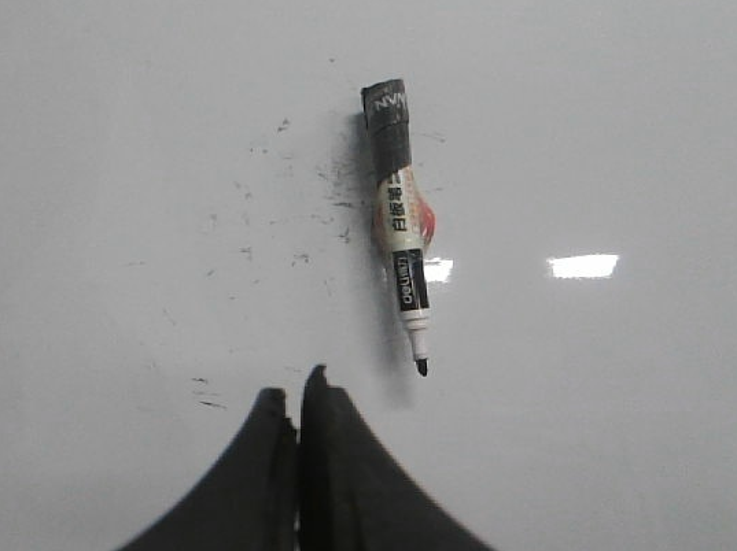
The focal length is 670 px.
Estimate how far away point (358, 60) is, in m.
0.342
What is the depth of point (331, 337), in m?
0.336
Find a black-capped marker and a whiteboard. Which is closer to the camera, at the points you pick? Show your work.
Black-capped marker: at (401, 217), depth ≈ 30.8 cm
Whiteboard: at (45, 189), depth ≈ 34.7 cm
Compare the depths: 30.8 < 34.7
Answer: black-capped marker
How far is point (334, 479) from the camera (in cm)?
9.1
